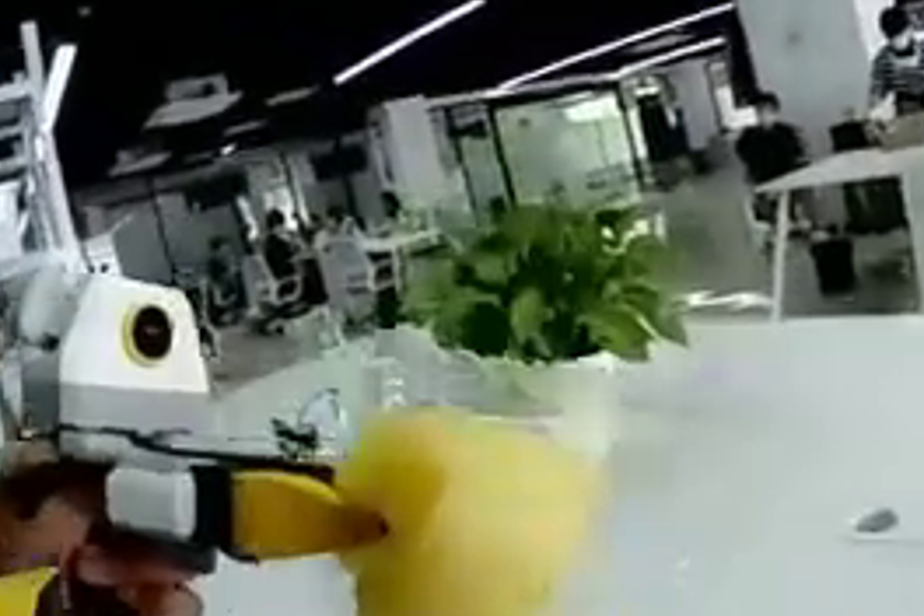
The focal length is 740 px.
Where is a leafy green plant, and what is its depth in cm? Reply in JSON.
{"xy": [558, 281], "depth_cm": 89.8}
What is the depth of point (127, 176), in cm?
510.5
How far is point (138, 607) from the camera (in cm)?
25.7
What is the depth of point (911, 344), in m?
1.005
